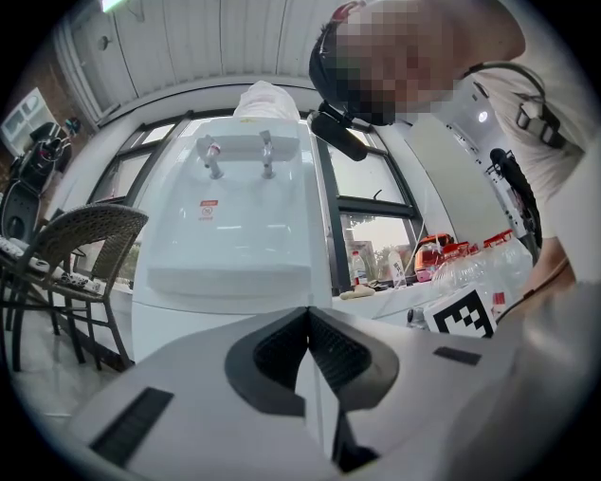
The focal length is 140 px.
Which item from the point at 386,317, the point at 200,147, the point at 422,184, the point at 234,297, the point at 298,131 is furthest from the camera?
the point at 422,184

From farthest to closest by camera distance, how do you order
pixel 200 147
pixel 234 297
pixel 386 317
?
pixel 386 317 > pixel 200 147 > pixel 234 297

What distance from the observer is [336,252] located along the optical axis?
32.90 inches

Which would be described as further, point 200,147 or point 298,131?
point 298,131

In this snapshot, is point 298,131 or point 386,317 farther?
point 386,317

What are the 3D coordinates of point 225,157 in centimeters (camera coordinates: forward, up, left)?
(26.9, 18.2, 16.7)

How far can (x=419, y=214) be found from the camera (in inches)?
43.35

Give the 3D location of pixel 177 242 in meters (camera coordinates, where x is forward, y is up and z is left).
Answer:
(0.188, -0.004, 0.195)

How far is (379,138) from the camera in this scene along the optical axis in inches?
58.83

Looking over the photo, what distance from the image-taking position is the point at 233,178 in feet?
0.838

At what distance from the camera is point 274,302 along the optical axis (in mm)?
161

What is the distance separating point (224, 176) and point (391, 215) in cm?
132.9

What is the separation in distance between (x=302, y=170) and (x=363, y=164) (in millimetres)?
1367

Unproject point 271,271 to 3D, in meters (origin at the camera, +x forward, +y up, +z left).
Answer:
(0.156, -0.035, 0.032)

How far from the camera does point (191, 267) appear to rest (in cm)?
13.3

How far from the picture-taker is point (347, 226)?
3.442 feet

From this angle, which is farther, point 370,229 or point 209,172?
point 370,229

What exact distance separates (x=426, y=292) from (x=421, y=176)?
1112 millimetres

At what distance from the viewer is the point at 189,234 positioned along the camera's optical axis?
198mm

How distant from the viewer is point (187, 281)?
0.439 ft

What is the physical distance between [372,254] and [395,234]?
14.17 inches

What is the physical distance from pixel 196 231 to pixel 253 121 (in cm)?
29.6

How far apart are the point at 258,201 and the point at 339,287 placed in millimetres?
687
